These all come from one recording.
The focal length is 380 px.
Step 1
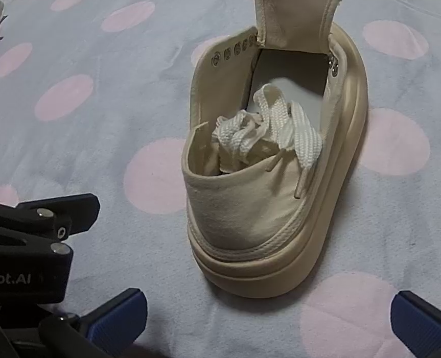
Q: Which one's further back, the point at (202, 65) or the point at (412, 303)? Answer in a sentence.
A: The point at (202, 65) is further.
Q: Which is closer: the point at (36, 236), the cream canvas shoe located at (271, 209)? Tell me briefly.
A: The point at (36, 236), I think.
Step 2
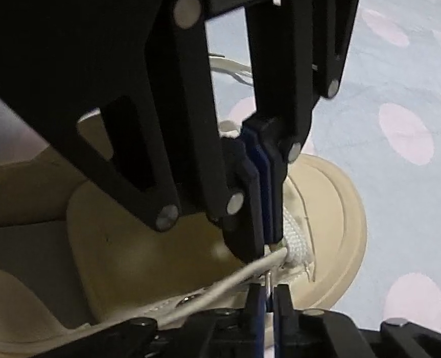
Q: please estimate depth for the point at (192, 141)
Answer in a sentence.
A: It's 10.0cm away.
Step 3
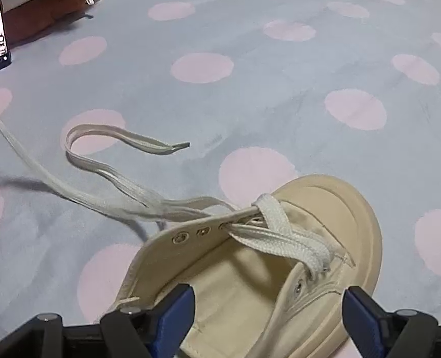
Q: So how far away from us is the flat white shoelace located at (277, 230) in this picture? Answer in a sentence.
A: I'd say 21.3cm.
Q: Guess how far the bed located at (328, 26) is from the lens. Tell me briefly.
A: About 53.2cm from the camera.
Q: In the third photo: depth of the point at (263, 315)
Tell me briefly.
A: About 21.8cm.
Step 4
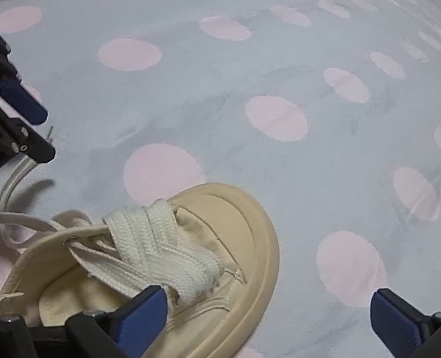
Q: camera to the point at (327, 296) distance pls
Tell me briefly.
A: About 29.3cm.
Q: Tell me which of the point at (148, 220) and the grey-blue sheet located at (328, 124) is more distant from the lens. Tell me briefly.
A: Probably the grey-blue sheet located at (328, 124).
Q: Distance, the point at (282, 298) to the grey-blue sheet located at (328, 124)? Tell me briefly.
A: 23.0cm or so.
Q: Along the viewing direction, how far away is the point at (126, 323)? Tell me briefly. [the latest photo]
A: Roughly 10.5cm.
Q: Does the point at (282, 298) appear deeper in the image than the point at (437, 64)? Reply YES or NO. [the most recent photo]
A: NO
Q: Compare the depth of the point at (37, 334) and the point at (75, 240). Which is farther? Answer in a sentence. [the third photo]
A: The point at (75, 240) is more distant.
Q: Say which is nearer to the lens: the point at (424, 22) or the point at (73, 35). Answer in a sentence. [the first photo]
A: The point at (424, 22) is nearer.
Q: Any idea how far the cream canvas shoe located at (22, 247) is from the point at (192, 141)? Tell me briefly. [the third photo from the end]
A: Around 14.7cm.
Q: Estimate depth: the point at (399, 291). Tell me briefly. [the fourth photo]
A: Depth: 30.9cm.
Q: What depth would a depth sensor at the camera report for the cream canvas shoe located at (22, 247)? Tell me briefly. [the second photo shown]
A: About 19.3cm.
